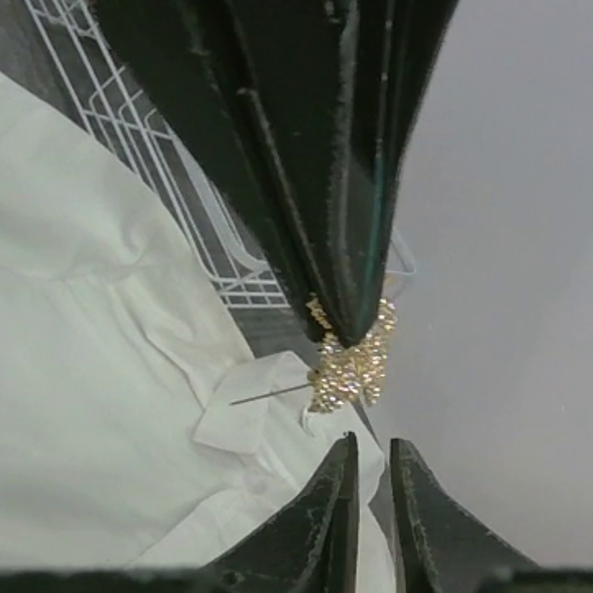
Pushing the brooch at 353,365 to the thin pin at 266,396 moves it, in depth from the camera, farther
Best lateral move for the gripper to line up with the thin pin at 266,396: left.
